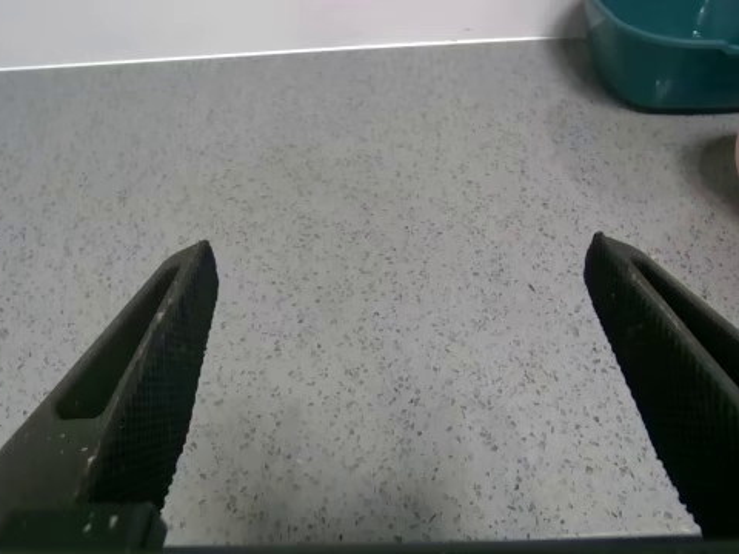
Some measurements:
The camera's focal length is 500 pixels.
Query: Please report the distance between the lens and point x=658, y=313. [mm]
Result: Depth: 94 millimeters.
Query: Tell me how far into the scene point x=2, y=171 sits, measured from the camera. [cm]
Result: It's roughly 42.8 centimeters from the lens.
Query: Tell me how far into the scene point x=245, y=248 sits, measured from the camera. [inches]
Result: 14.0 inches from the camera.
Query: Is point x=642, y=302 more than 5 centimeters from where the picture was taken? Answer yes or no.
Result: yes
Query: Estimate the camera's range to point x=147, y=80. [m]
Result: The depth is 0.547 meters.
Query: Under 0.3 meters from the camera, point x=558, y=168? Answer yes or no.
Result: no
